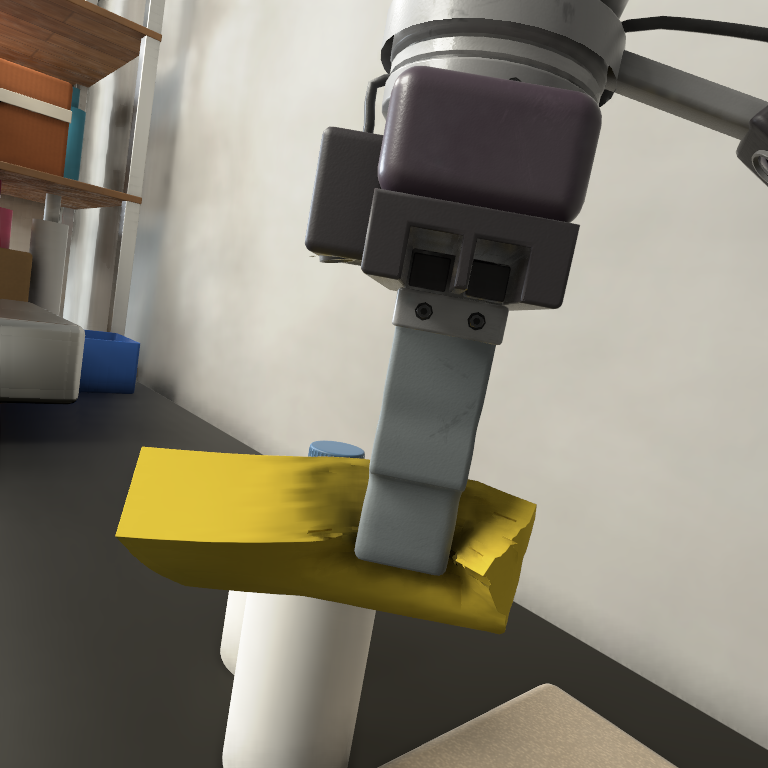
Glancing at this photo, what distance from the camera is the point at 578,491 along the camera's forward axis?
0.636 m

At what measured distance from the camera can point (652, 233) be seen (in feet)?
1.938

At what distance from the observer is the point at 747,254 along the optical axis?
526 mm

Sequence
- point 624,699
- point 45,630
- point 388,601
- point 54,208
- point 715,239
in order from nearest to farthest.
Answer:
point 388,601 < point 45,630 < point 624,699 < point 715,239 < point 54,208

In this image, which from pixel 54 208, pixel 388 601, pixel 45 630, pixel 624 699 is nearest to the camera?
pixel 388 601

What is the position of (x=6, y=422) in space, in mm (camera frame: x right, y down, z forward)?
(-620, 63, 965)

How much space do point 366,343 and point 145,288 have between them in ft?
3.289

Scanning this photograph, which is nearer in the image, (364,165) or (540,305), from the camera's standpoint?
(540,305)

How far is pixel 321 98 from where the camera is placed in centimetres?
104.6

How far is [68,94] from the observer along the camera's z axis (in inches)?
58.54

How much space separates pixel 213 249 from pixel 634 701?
3.899ft

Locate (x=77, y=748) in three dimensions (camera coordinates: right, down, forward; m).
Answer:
(-0.179, 0.213, 0.343)

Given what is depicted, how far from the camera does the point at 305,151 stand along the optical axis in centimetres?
107.6

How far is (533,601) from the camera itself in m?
0.670

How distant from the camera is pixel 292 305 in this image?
3.548 ft

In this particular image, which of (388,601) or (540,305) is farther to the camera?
(388,601)

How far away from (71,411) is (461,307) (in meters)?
1.126

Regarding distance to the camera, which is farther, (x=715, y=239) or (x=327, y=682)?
(x=715, y=239)

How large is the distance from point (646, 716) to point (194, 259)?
50.78 inches

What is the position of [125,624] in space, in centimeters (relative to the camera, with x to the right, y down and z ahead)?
(-20.8, 19.3, 47.2)

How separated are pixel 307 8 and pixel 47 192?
0.952m

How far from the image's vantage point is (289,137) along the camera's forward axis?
112.0 cm

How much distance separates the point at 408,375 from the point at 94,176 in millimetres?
2315
